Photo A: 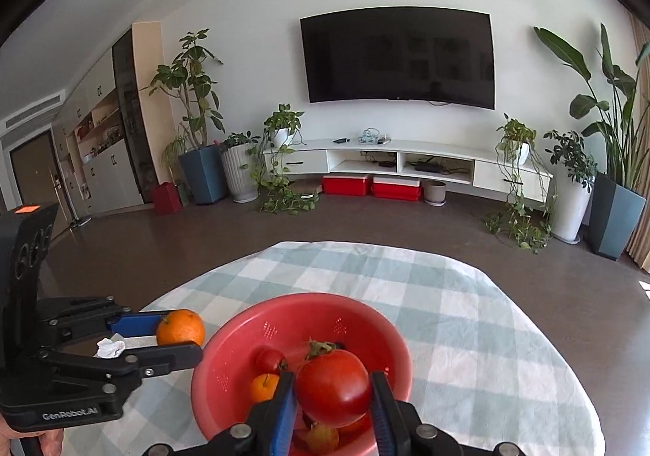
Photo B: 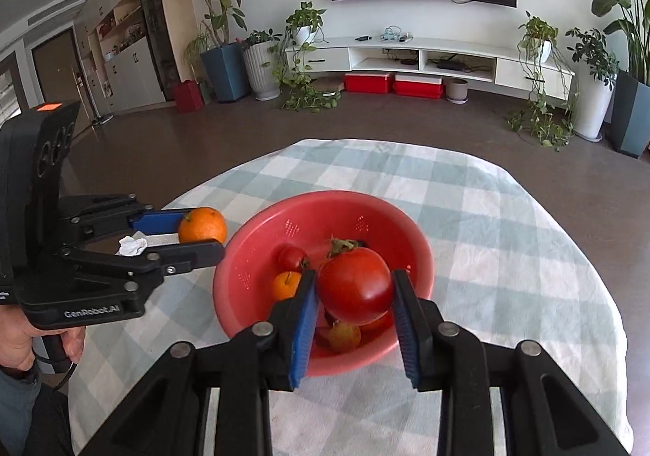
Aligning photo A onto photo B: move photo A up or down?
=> Up
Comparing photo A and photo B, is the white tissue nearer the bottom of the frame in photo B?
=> No
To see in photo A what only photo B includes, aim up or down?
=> Down
